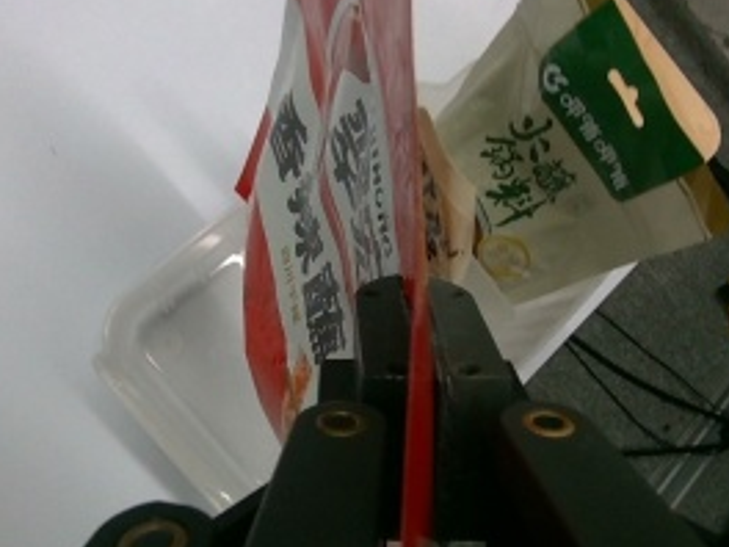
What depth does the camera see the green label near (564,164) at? ~11.0 in.
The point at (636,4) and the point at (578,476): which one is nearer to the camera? The point at (578,476).
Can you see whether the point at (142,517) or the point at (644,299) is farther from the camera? The point at (644,299).
